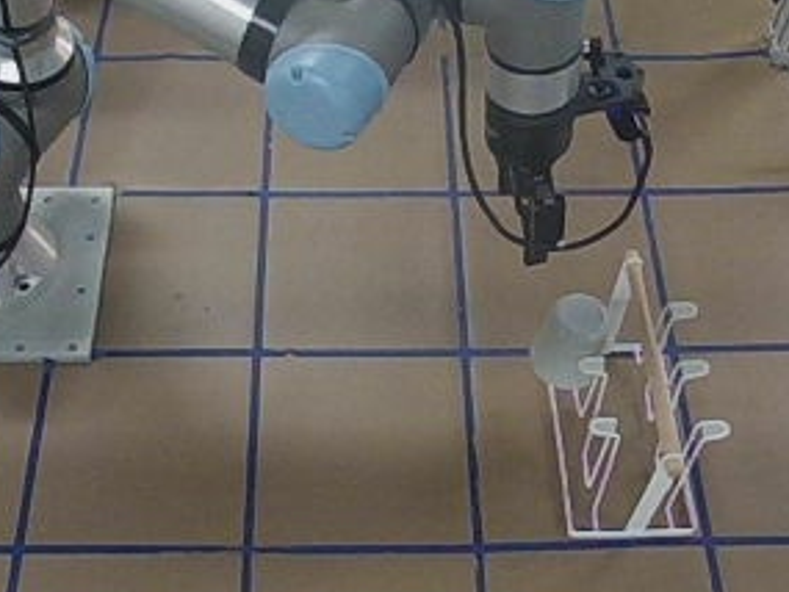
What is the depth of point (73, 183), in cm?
129.4
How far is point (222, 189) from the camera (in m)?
1.302
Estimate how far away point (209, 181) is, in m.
1.303
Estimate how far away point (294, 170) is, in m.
1.314
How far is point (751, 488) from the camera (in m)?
1.089
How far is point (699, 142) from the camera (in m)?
1.337
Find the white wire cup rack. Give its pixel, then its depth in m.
(627, 446), 1.116 m
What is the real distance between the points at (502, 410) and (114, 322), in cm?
46.3
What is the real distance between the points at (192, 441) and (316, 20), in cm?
55.1
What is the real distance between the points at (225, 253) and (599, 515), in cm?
54.5
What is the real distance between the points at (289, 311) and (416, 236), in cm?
18.9
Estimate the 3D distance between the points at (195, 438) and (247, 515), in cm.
11.0
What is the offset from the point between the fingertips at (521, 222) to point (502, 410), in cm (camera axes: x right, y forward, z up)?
0.6, 16.8, -18.1
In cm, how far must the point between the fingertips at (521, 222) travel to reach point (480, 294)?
24.8
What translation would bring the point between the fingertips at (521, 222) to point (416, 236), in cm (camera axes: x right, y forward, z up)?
-8.3, 28.7, 3.3
